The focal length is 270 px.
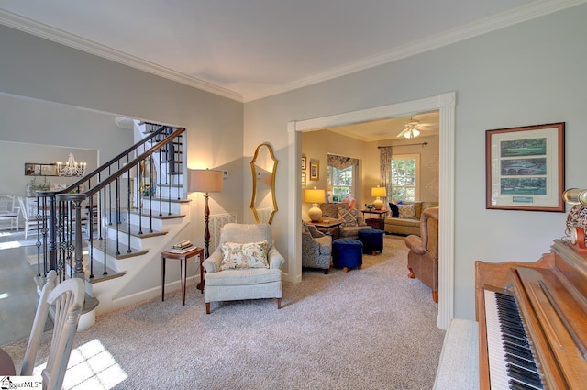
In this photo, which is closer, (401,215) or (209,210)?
(209,210)

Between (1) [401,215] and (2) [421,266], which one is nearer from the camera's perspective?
(2) [421,266]

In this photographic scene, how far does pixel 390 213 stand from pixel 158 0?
270 inches

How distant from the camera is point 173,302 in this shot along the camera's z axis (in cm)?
317

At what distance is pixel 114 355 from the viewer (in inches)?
85.3

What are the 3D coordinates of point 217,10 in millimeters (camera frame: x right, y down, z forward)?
(-621, -1512, 2215)

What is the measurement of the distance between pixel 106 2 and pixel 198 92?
5.48ft

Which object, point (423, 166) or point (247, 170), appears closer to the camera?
point (247, 170)

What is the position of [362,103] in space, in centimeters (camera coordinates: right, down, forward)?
(81, -107, 315)

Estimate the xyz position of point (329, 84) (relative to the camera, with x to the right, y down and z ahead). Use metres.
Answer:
(0.46, -1.40, 3.45)

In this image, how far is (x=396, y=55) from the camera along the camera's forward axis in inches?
113

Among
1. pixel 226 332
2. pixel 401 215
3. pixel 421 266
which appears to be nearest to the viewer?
pixel 226 332

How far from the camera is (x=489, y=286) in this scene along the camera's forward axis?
170 cm

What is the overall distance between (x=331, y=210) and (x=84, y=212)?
7181 millimetres

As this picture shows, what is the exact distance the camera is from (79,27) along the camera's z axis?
247 cm

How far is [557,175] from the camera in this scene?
2.10 m

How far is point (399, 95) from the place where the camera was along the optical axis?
2.88 m

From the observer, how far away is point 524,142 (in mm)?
2230

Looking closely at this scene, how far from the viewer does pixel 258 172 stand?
4.21m

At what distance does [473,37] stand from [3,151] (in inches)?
451

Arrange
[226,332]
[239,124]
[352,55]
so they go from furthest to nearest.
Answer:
[239,124] > [352,55] > [226,332]

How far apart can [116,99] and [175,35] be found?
1.05 meters

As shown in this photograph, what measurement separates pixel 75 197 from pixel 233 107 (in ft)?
7.93
